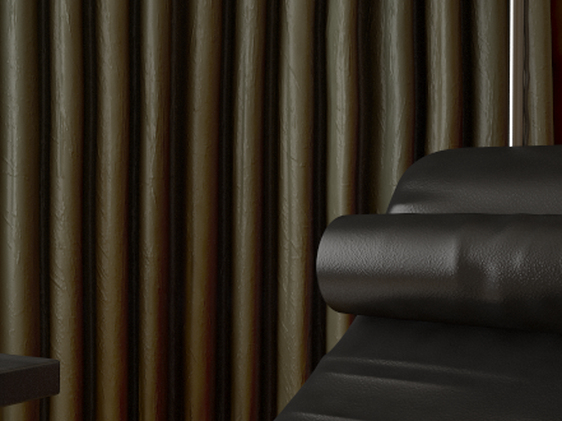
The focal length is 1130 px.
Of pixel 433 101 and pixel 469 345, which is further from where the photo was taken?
pixel 433 101

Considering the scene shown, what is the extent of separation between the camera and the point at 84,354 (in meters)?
2.24

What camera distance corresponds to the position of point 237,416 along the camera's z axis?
7.65 ft

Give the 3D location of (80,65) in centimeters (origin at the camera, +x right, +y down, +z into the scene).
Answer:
(-39, -29, 219)

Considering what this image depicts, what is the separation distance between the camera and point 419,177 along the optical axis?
5.22 feet

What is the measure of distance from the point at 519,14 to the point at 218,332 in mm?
940

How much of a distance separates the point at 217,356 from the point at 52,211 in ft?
1.52

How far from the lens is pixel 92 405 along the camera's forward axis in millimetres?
2264

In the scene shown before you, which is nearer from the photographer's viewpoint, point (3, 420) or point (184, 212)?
point (3, 420)

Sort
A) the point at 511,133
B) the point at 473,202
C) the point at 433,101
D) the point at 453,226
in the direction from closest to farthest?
the point at 453,226 < the point at 473,202 < the point at 511,133 < the point at 433,101

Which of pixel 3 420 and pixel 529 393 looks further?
pixel 3 420

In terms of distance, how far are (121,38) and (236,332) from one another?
64cm

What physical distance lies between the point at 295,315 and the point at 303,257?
121 millimetres

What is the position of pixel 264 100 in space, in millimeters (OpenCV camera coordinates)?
(-35, -228, 2333)

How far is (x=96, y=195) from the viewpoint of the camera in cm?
222

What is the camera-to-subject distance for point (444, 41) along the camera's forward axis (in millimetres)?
2289

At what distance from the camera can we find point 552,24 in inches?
100

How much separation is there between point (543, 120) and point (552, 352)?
41.4 inches

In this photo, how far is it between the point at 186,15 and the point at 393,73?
1.42ft

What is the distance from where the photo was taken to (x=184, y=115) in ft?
7.55

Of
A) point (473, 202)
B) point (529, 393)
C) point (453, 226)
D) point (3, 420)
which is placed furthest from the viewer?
point (3, 420)

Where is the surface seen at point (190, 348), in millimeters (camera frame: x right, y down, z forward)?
(-185, 282, 2293)

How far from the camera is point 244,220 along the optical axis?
2304 mm
